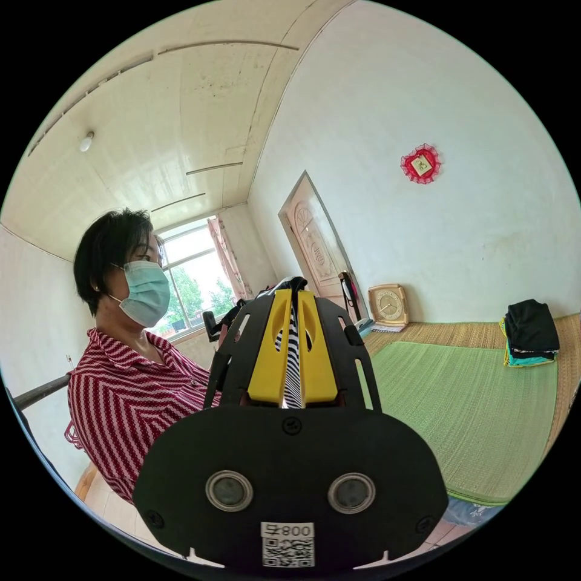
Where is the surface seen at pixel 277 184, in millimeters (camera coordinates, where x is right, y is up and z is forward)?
(-222, 1690, 2265)

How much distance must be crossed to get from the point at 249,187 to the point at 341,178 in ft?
8.22

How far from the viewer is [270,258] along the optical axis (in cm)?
357.2

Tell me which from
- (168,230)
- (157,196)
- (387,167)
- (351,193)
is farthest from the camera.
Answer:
(168,230)

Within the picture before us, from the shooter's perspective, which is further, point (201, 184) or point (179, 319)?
point (179, 319)

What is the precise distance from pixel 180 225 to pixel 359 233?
3.58 meters

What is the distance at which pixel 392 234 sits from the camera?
113.5 cm

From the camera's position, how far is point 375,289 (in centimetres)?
142.8

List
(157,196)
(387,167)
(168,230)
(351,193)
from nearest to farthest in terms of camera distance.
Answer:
(387,167), (351,193), (157,196), (168,230)

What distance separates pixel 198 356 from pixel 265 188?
3433 millimetres

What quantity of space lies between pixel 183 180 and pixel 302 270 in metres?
2.49

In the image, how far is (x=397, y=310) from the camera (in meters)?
1.29

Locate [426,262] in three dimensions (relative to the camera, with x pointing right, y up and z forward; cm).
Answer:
(96.8, 23.5, 96.5)

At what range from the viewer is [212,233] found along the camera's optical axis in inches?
125.63

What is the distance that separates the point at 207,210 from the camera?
10.502 feet

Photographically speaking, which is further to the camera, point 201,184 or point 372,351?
point 201,184

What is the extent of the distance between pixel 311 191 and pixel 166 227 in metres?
3.21

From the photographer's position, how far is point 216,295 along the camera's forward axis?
337.2cm

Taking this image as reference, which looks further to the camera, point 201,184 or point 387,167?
point 201,184

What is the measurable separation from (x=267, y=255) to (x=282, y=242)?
855 millimetres

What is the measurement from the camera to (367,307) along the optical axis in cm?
166.7

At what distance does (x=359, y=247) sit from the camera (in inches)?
58.97

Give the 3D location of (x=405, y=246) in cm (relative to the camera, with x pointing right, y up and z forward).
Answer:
(86.2, 37.2, 107.3)
